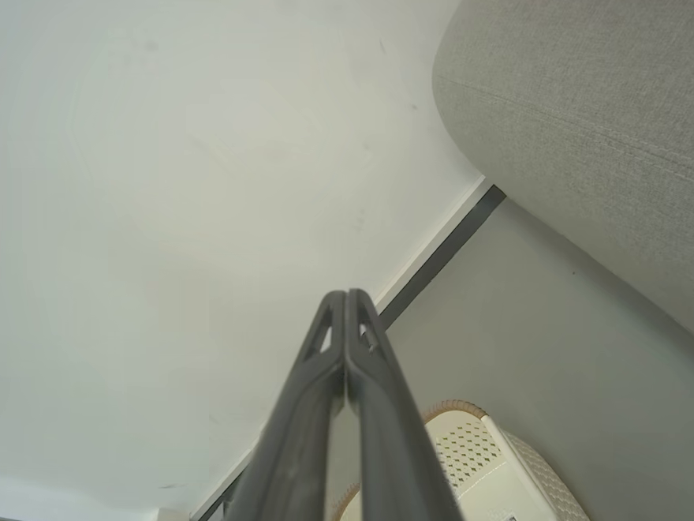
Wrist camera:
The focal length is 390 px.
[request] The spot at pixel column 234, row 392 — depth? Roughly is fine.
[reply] 81 centimeters.
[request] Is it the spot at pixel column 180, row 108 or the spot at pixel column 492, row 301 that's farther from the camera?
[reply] The spot at pixel column 492, row 301.
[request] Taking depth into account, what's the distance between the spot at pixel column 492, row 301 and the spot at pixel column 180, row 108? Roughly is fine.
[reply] 53 centimeters.
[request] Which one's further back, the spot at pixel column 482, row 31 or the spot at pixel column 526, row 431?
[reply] The spot at pixel column 526, row 431.
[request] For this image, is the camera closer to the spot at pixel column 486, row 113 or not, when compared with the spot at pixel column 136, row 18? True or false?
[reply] True.
